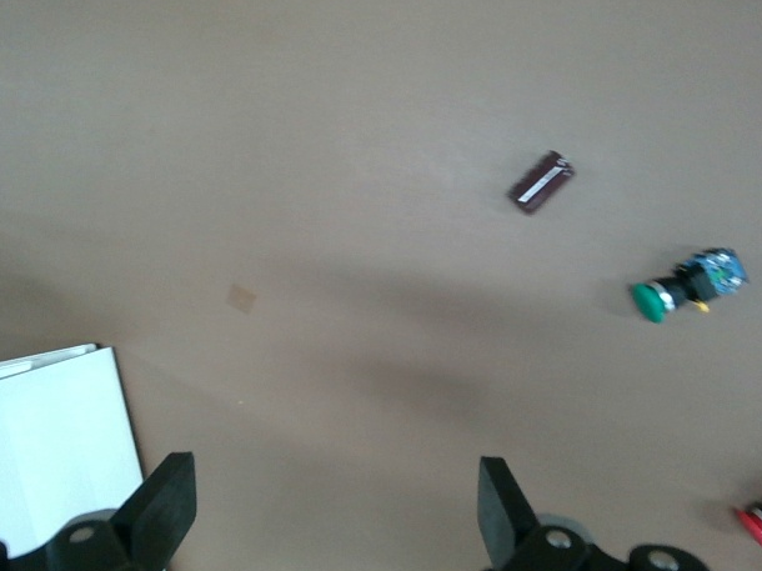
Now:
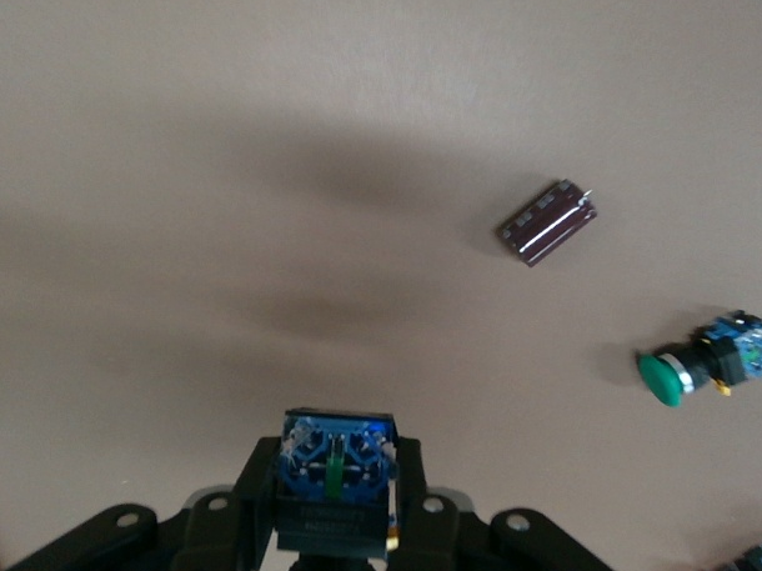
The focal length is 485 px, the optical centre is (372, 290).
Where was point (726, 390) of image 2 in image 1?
[703, 306]
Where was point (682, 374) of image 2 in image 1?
[663, 293]
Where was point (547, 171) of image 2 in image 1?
[538, 149]
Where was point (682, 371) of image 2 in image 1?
[663, 292]
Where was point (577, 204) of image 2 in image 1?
[561, 166]
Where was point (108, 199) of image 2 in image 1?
[250, 188]
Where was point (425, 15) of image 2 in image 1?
[446, 58]
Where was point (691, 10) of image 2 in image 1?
[623, 36]
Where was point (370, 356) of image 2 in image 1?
[420, 294]
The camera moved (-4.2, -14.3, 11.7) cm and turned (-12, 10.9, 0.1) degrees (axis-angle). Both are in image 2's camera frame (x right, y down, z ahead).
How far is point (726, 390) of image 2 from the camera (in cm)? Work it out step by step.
In image 1: (703, 306)
Lens distortion: small
Corrected for the turn = (703, 306) rotated by (12, -10.9, -0.1) degrees = (585, 206)
Disparity in y = 206 − 390 = -184 px
Pixels from centre = 206 − 290 = -84 px
Depth = (focal length × move down − pixels from centre × move ahead) ÷ disparity = (485 × (-14.3) − (-84) × 11.7) ÷ (-184) = (-6935.5 − (-982.8)) ÷ (-184) = -5952.7 ÷ (-184) = 32.4 cm
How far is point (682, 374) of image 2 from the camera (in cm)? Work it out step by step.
In image 1: (663, 293)
Lens distortion: small
Corrected for the turn = (663, 293) rotated by (12, -10.9, -0.1) degrees = (553, 194)
Disparity in y = 194 − 374 = -180 px
Pixels from centre = 194 − 290 = -96 px
Depth = (focal length × move down − pixels from centre × move ahead) ÷ disparity = (485 × (-14.3) − (-96) × 11.7) ÷ (-180) = (-6935.5 − (-1123.2)) ÷ (-180) = -5812.3 ÷ (-180) = 32.3 cm
